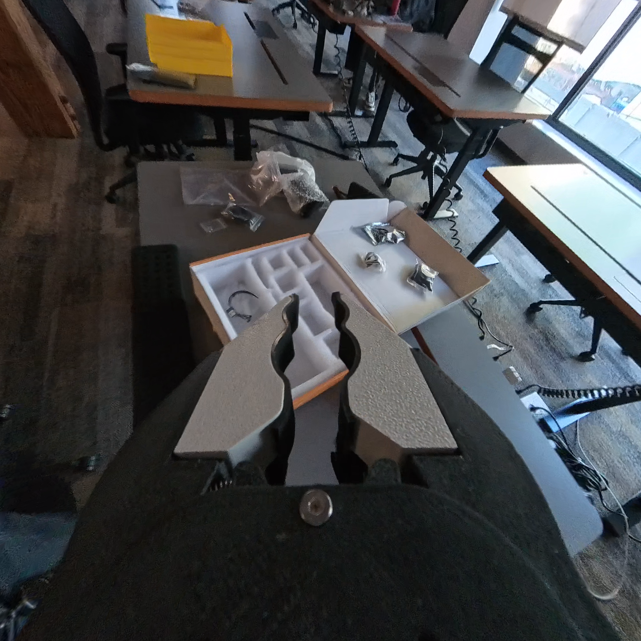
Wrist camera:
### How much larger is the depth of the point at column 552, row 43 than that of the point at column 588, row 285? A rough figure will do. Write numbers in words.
fifty-three centimetres

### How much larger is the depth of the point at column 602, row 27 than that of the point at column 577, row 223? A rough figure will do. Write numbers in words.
one hundred twenty centimetres

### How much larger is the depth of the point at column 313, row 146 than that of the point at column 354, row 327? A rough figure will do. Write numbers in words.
two hundred twenty-five centimetres

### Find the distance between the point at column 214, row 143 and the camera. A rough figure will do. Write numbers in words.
two hundred ten centimetres

